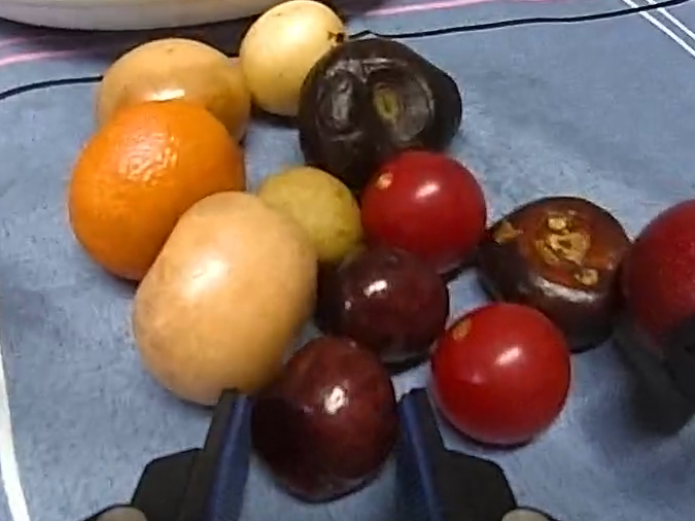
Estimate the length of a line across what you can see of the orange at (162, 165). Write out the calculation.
Actual size ≈ 4.3 cm
Edges: (77, 239), (217, 118)
Size in the image = √((217 - 77)² + (239 - 118)²) = 185 px
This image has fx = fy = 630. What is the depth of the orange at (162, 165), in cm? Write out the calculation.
Distance from the camera = focal length × actual size / size in the image = 630 × 4.3 / 185 = 14.6 cm
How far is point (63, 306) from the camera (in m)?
0.154
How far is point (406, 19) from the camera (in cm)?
24.5
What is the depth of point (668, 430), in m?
0.136
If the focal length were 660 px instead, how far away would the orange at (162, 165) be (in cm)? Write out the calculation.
Distance from the camera = focal length × actual size / size in the image = 660 × 4.3 / 185 = 15.3 cm
